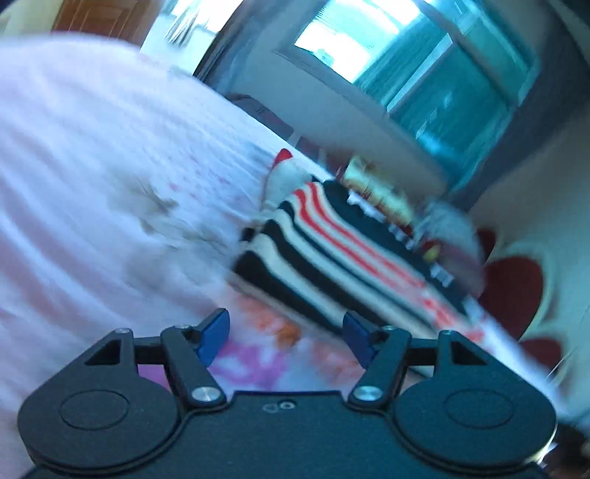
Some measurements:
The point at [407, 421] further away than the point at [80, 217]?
nope

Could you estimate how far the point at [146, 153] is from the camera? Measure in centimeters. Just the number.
20.4

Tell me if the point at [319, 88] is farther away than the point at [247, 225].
yep

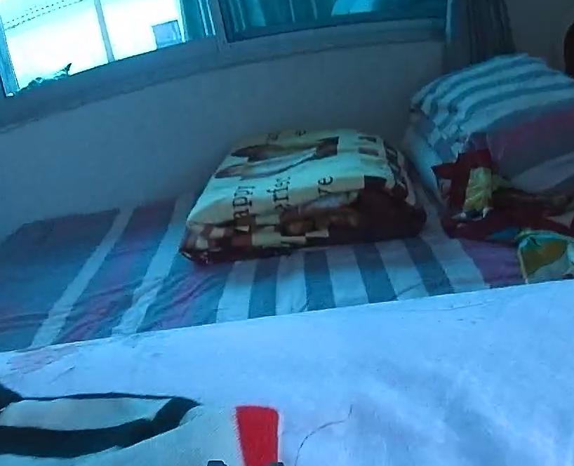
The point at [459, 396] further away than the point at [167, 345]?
nope

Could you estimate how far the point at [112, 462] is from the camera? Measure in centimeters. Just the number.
19.7

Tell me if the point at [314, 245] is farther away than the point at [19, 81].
nope

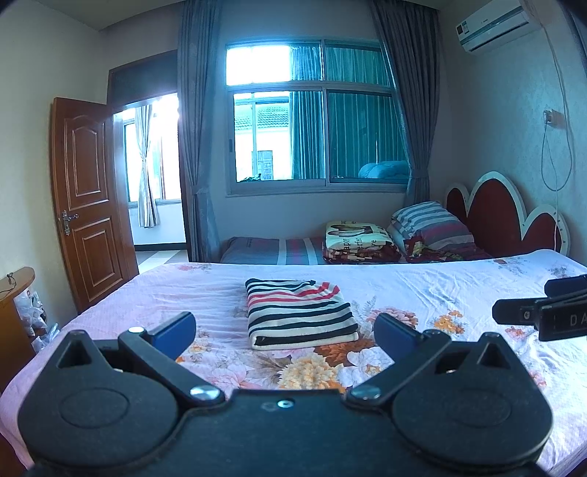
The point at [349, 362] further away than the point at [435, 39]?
nope

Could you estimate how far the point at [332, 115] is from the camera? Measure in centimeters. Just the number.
218.3

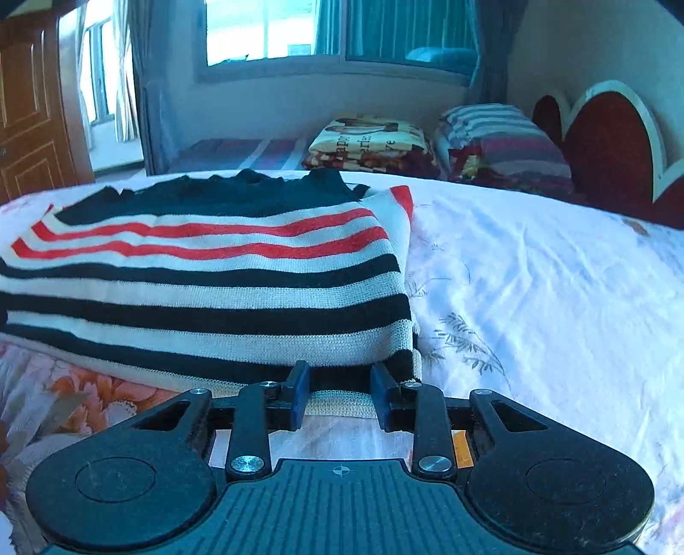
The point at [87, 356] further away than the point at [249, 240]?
nope

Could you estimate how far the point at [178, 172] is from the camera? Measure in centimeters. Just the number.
122.5

